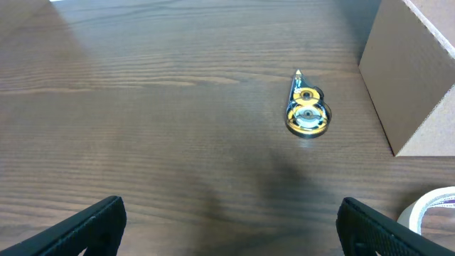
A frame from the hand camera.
(1) Does hugging the right side of the frame give more or less clearance from the tape roll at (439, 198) than hugging the left side?
Solution: less
(2) Would a right-to-left scan of this photo reach the black correction-tape dispenser before the tape roll?
Solution: no
(3) If the photo is trimmed a little at a time from the bottom, which of the tape roll or the black correction-tape dispenser gets cut off first?
Solution: the tape roll
(4) Viewing the camera frame correctly, on which side of the gripper is the black correction-tape dispenser, left or right?
Solution: right
